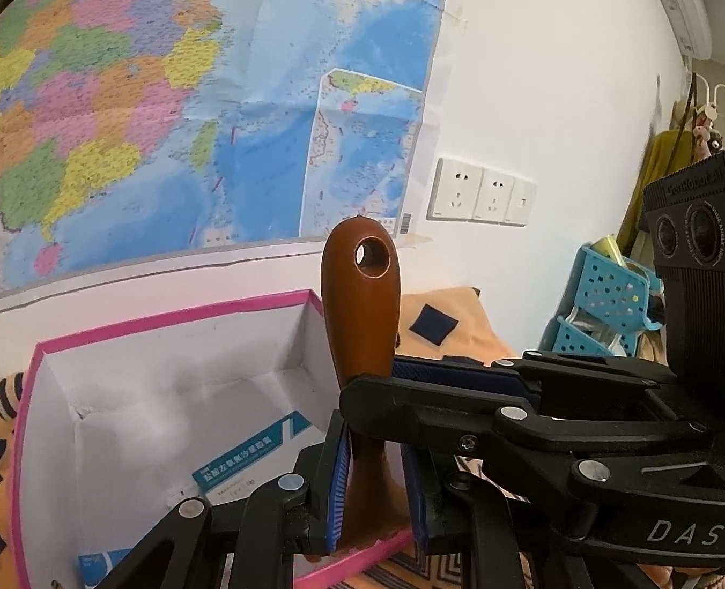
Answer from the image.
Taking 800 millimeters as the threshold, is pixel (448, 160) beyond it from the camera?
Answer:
No
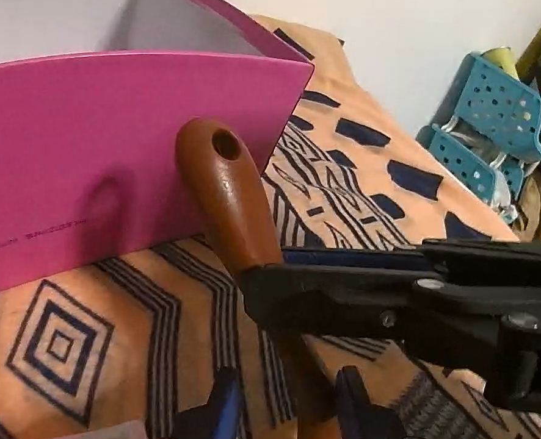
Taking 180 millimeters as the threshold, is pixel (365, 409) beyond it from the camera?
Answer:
No
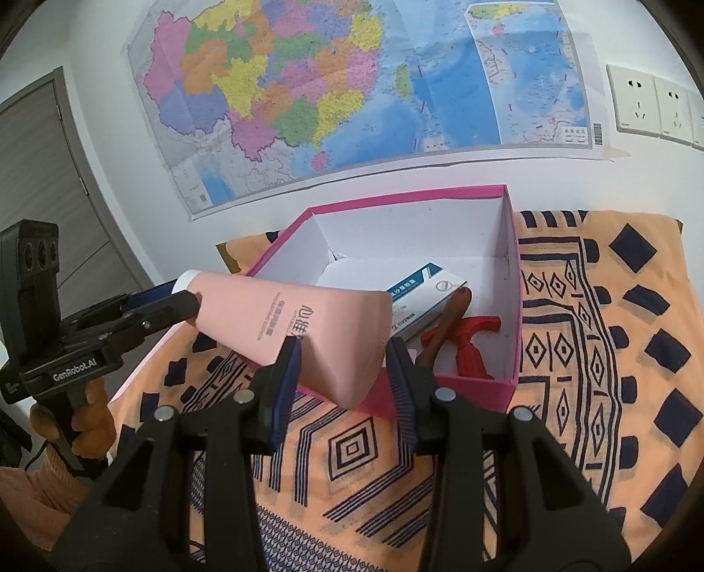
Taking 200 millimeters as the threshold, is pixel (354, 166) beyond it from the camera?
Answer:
Yes
